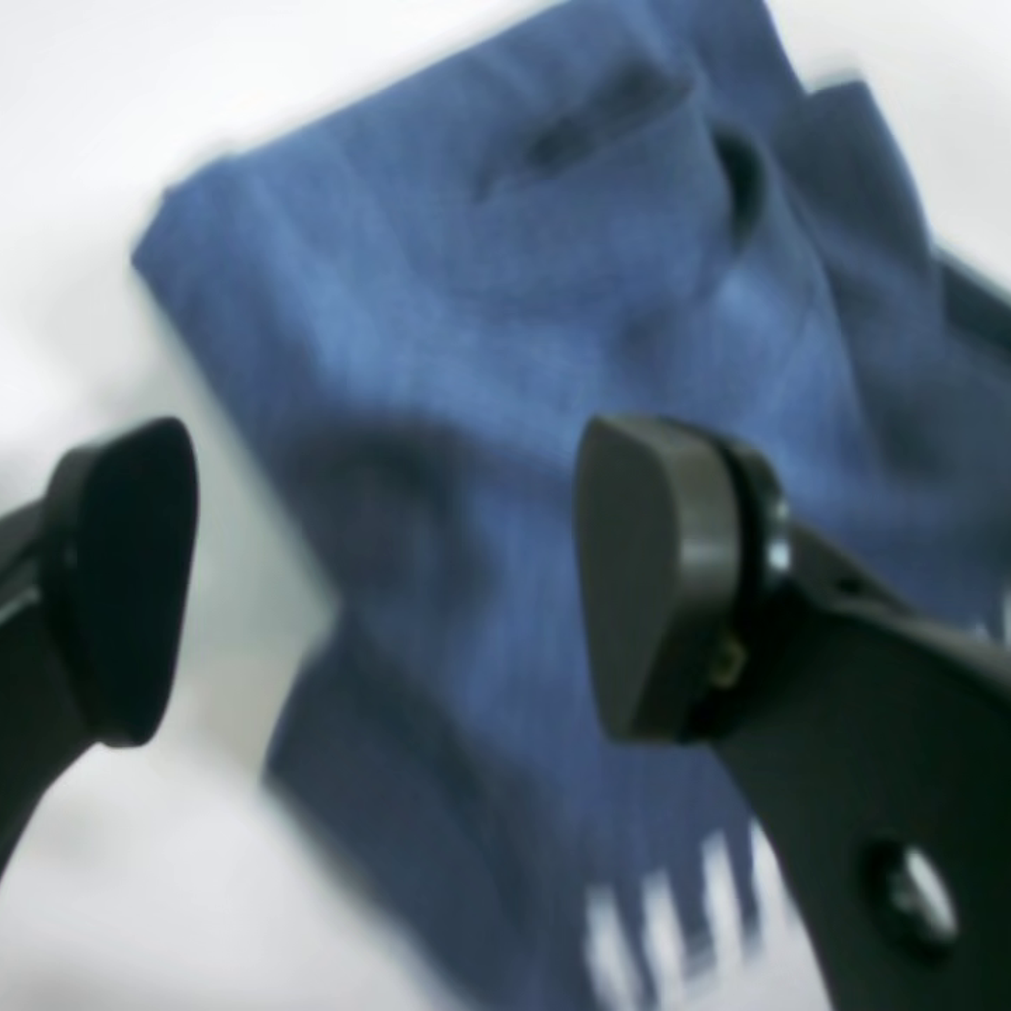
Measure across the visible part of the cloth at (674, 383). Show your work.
Real size: about 22.9 cm
Endpoints: (281, 717), (911, 183)
Size in pixels = sqrt((911 - 281)^2 + (717 - 183)^2) = 826 px
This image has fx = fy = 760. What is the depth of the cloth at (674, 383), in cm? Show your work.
Distance from the camera = focal length * real size / size in pixels = 760 * 22.9 / 826 = 21.1 cm
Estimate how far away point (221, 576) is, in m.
0.207
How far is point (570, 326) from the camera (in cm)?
21.7
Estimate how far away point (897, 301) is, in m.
0.211
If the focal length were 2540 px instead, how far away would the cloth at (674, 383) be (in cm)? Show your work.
Distance from the camera = focal length * real size / size in pixels = 2540 * 22.9 / 826 = 70.4 cm
